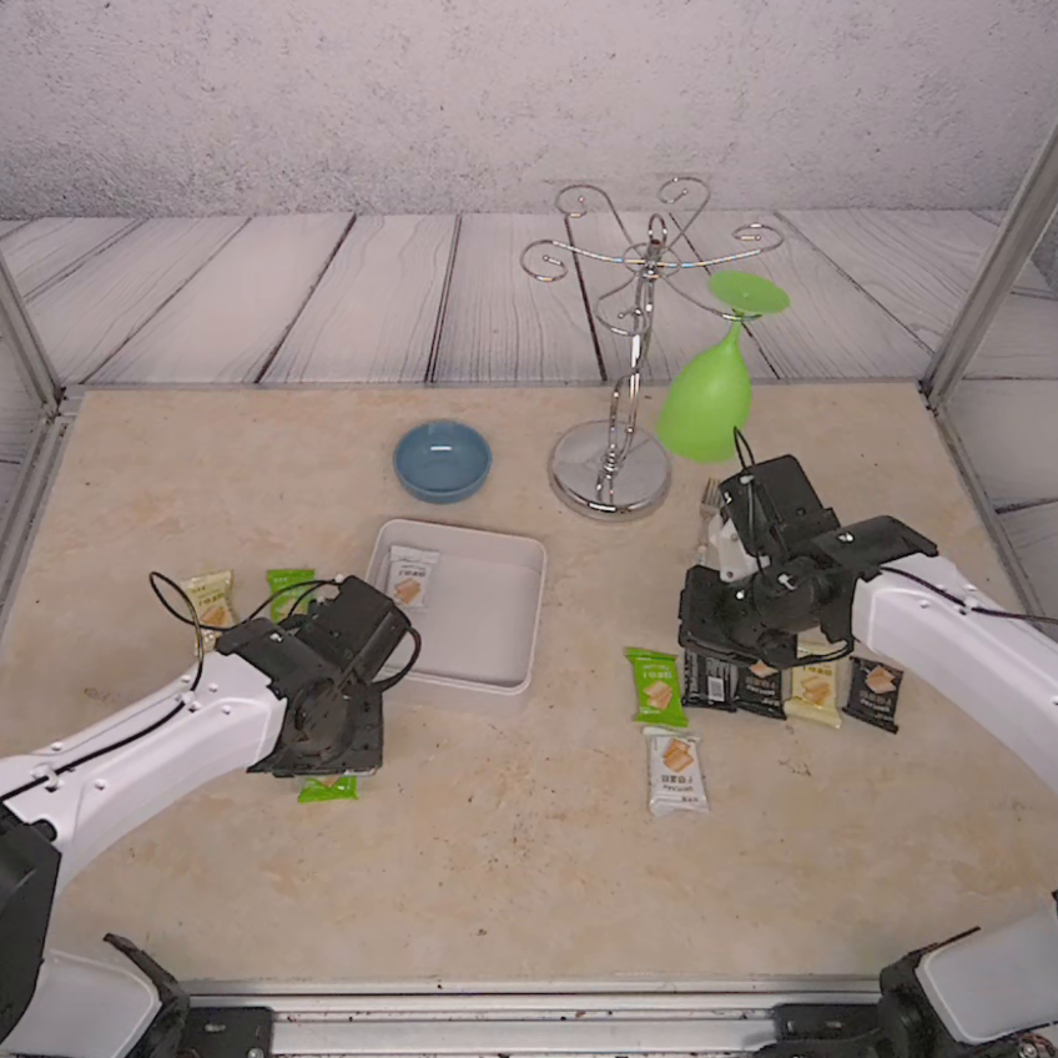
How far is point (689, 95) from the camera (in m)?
0.979
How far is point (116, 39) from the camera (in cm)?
93.1
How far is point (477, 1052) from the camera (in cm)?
75.9
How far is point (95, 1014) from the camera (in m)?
0.584
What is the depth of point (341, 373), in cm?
126.6
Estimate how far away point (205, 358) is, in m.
1.245
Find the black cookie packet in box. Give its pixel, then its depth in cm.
(872, 689), 94.2 cm
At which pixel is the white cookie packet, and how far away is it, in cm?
(678, 780), 88.2 cm
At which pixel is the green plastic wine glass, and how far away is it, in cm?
(704, 401), 89.8 cm
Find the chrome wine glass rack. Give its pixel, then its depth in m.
(613, 469), 1.126 m
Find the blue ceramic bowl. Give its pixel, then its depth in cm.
(439, 463), 114.2 cm
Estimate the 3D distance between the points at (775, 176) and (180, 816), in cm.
90.9
